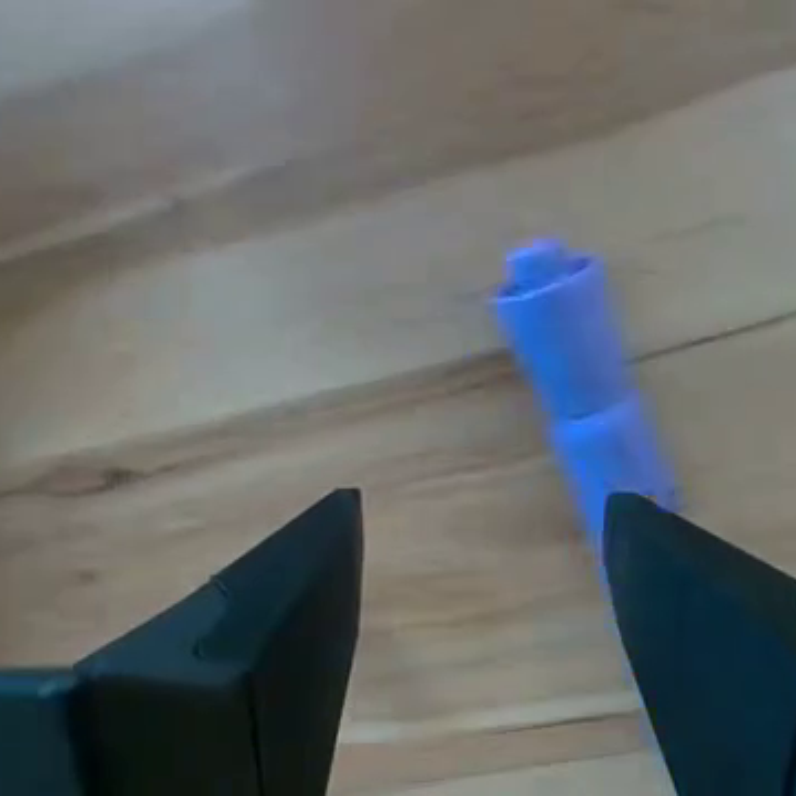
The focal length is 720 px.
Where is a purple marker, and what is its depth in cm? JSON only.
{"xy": [551, 301], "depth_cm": 11.5}
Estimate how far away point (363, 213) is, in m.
0.123
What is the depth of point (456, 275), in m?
0.125
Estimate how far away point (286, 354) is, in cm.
13.5
